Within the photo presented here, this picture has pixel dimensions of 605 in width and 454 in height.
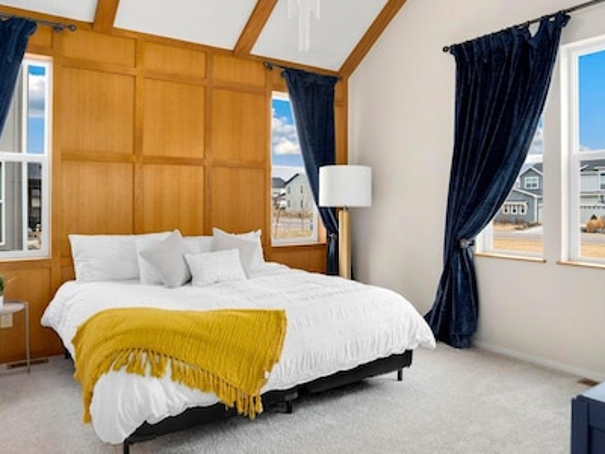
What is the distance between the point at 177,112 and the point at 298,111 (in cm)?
127

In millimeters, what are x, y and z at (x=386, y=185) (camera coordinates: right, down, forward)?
(859, -427, 5064)

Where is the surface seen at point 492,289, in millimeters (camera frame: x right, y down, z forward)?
(1581, 522, 4124)

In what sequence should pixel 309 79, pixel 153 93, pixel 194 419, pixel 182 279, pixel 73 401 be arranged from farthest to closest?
pixel 309 79 → pixel 153 93 → pixel 182 279 → pixel 73 401 → pixel 194 419

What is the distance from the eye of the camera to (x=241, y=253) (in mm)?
4050

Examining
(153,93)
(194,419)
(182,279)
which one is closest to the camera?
(194,419)

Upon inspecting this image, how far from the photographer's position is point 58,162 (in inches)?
155

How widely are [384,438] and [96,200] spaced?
9.69 ft

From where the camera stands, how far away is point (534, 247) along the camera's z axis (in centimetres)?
392

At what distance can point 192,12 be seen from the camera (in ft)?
13.9

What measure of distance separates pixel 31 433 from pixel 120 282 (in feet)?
4.21

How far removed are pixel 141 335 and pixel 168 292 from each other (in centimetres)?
99

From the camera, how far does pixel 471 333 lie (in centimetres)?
418

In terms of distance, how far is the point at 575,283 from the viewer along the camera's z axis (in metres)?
3.57

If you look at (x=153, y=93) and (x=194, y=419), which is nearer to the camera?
(x=194, y=419)

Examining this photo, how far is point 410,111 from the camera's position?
4750 mm

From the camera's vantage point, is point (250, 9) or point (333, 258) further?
point (333, 258)

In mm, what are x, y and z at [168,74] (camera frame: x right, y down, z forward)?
(-1199, -1362, 4413)

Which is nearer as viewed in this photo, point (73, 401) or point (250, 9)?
point (73, 401)

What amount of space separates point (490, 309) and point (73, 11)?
417 cm

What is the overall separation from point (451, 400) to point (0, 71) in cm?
388

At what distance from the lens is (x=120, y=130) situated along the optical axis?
4.21 m

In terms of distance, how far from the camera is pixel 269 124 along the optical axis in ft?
16.5
